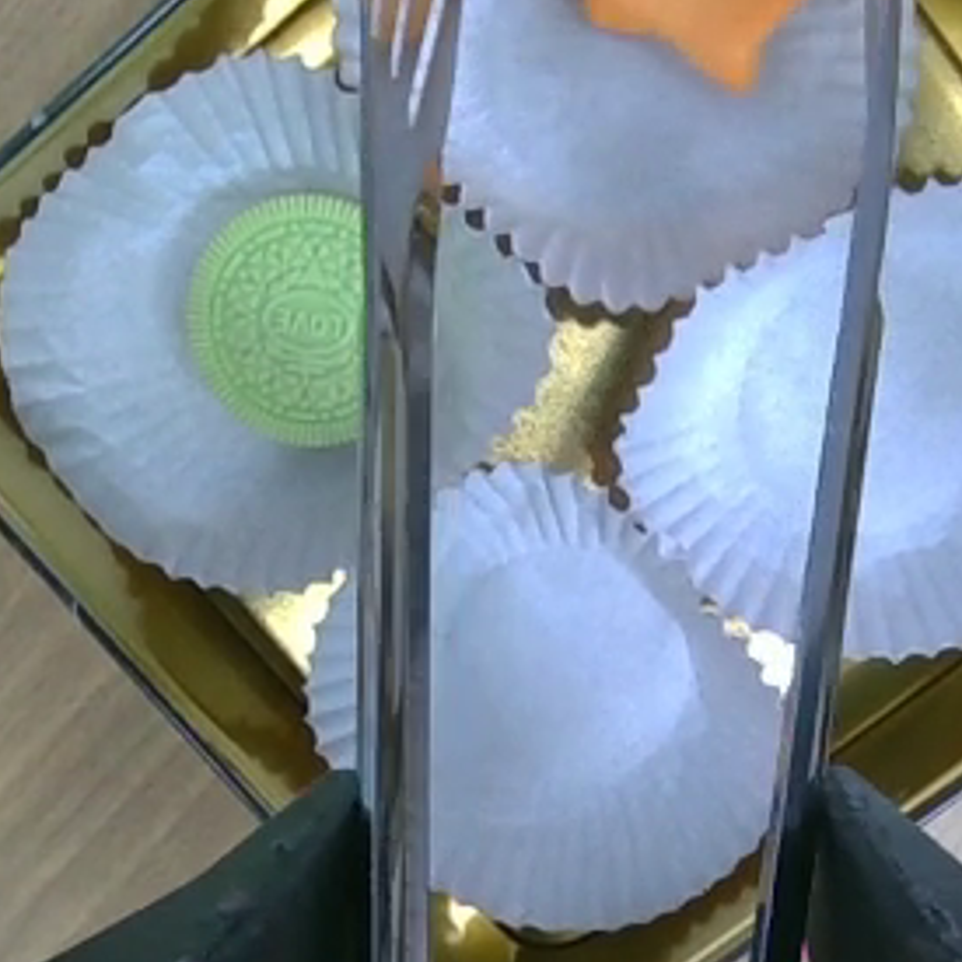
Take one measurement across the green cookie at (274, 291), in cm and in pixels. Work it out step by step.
Real size ~ 4.1 cm
Edges: (274, 197), (274, 439)
Apparent size = 439 - 197 = 242 px
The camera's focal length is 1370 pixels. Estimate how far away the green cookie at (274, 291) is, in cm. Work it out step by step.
Distance from the camera = focal length * real size / apparent size = 1370 * 4.1 / 242 = 23.2 cm
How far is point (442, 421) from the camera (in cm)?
23.5
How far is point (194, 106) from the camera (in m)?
0.218
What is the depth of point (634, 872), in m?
0.252
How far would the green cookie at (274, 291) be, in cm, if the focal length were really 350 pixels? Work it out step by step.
Distance from the camera = focal length * real size / apparent size = 350 * 4.1 / 242 = 5.9 cm
